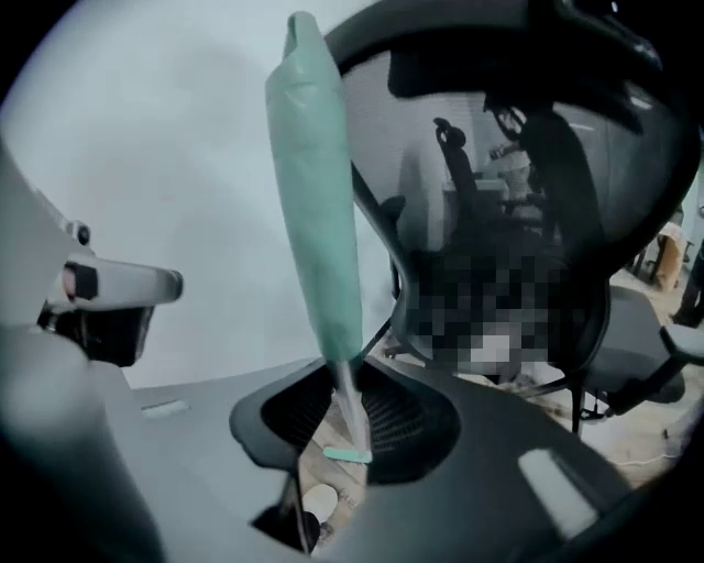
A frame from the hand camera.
> Of the two, point column 285, row 282 and point column 406, row 128, which is closest to the camera?
Point column 285, row 282.
> checking depth order, point column 411, row 176 or point column 256, row 279 nearer the camera?
Point column 256, row 279.
> What's the camera's distance to point column 359, row 220 in cm? Don't use digits.
Sixty centimetres.
